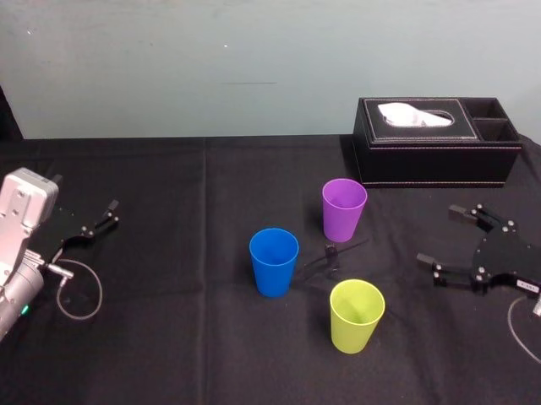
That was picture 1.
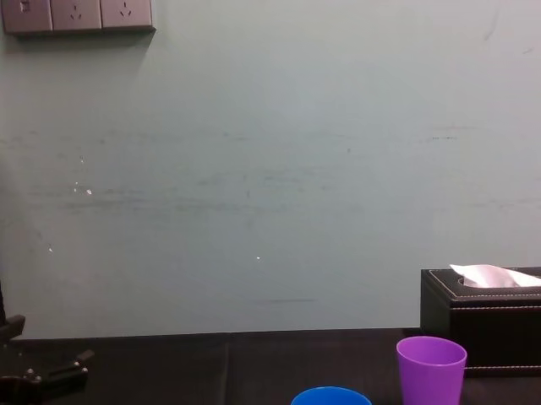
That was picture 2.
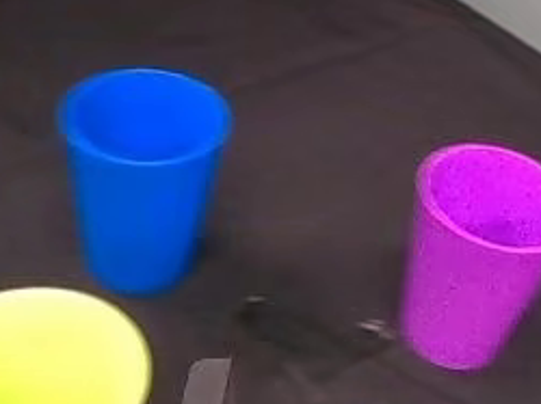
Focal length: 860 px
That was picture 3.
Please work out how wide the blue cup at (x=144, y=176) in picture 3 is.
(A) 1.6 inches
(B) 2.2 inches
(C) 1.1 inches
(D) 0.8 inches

B

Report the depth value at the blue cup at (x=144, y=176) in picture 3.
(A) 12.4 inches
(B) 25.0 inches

A

